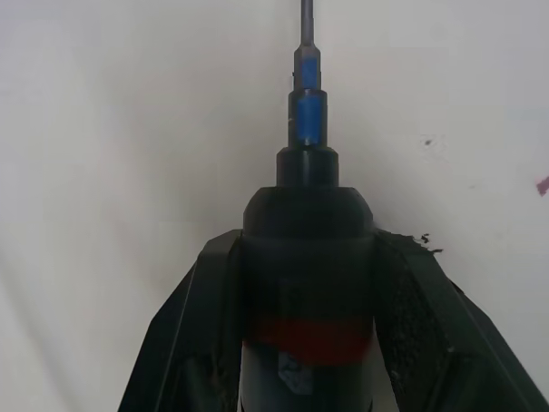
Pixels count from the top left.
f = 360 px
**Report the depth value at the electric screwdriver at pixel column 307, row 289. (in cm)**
about 7.8 cm

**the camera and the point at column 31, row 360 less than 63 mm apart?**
no

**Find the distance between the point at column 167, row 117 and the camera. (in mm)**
about 119 mm

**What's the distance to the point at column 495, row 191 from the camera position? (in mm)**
about 93 mm

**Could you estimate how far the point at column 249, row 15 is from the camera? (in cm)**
about 10.6 cm

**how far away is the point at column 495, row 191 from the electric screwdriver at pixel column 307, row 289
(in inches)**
about 2.3 in

